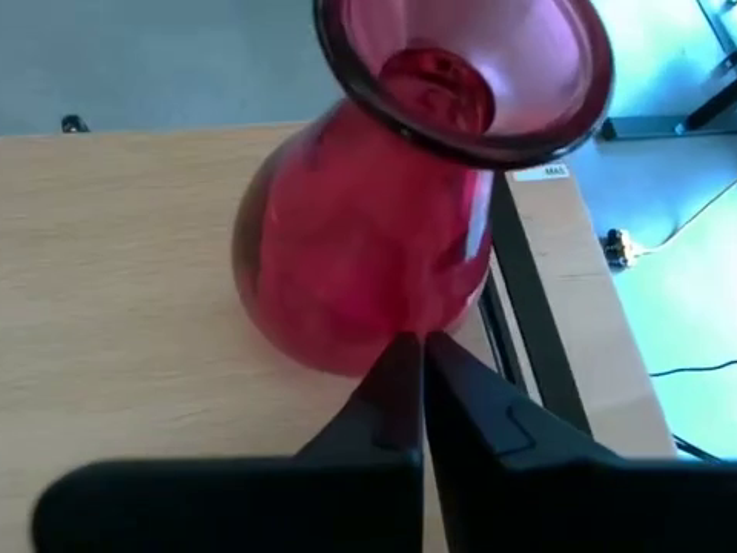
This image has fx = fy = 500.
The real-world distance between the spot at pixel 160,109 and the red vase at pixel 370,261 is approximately 1.33 m.
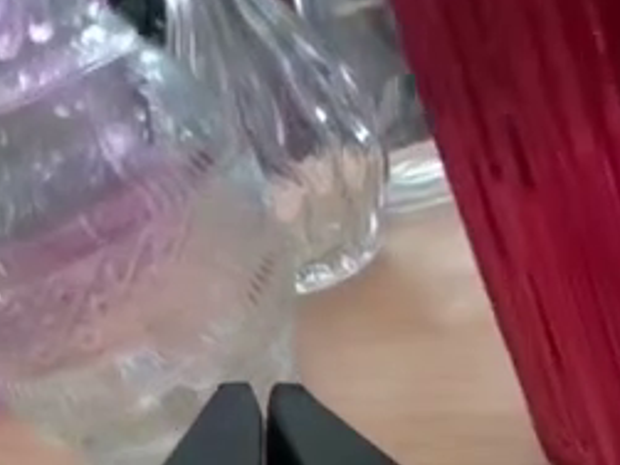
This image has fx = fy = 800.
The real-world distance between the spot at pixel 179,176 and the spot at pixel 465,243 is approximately 0.10 m.
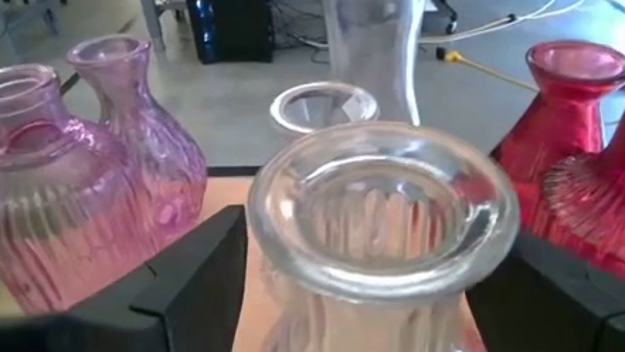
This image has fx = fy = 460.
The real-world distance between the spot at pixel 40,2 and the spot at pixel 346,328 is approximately 3.93 m.
